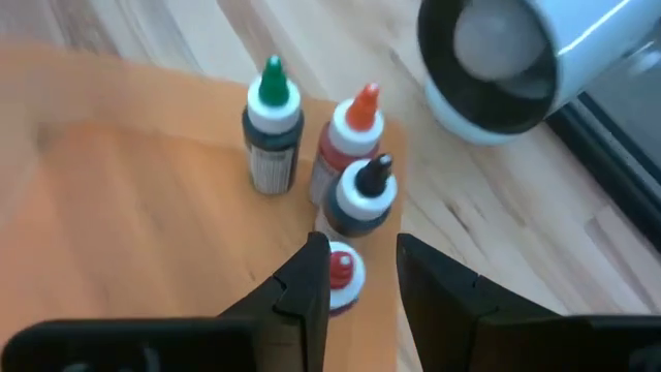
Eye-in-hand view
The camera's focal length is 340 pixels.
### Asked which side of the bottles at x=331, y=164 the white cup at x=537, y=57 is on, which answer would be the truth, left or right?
right

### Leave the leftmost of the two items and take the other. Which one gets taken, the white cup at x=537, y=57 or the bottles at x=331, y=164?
the white cup

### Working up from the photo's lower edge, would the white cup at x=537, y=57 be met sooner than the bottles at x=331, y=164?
no

